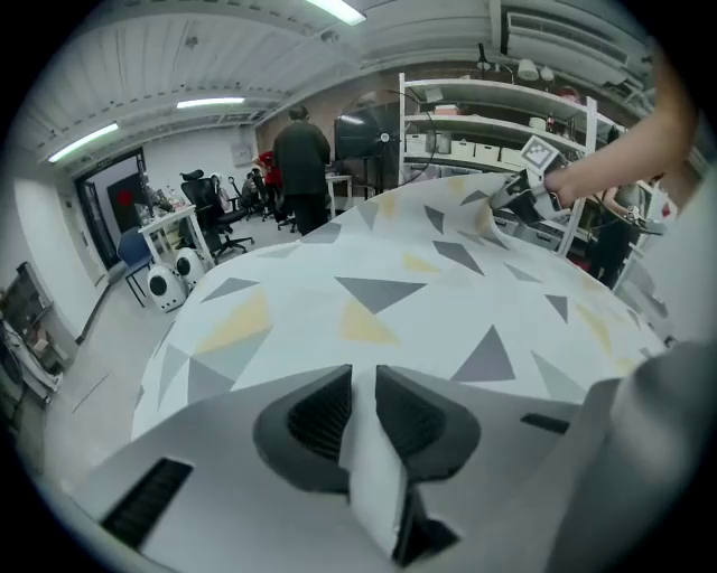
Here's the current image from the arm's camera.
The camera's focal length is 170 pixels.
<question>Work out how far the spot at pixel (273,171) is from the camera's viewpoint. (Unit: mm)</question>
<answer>around 2176 millimetres</answer>
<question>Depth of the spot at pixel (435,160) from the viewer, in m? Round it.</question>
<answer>around 1.53 metres</answer>
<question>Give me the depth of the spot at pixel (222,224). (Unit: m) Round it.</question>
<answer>around 1.57 metres</answer>
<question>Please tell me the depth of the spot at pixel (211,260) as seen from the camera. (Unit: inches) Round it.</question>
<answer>around 58 inches</answer>
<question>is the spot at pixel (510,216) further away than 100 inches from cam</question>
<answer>no</answer>
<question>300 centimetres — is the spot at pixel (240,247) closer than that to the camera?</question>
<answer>yes</answer>
